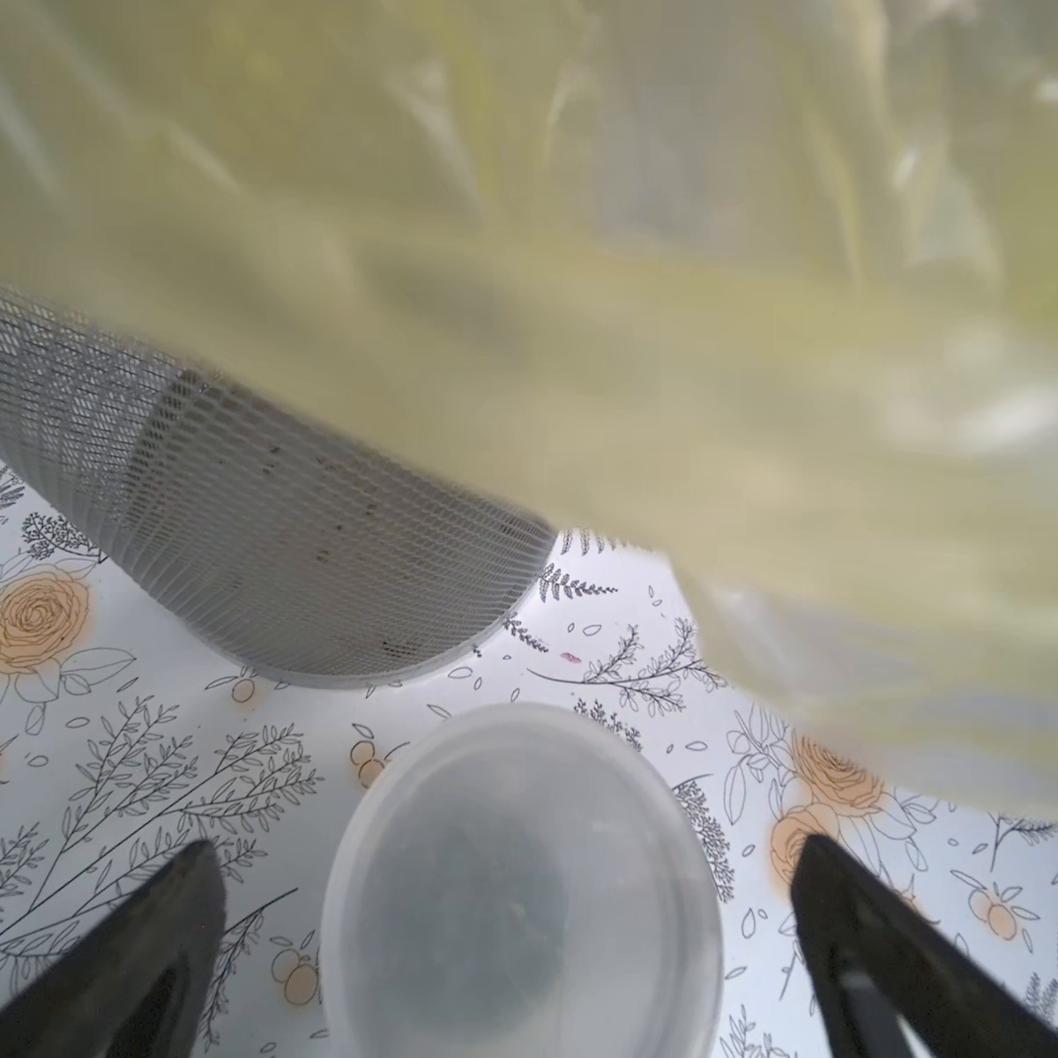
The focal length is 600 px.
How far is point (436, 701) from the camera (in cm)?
23.6
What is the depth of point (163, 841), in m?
0.20
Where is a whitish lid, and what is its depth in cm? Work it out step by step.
Location: (520, 881)
Edge pixels: (328, 880), (713, 880)
Span in pixels = 713 − 328 = 385 px
Actual span ≈ 6.5 cm
Distance = focal length × actual span / span in pixels = 600 × 6.5 / 385 = 10.1 cm
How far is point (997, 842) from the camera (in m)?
0.23
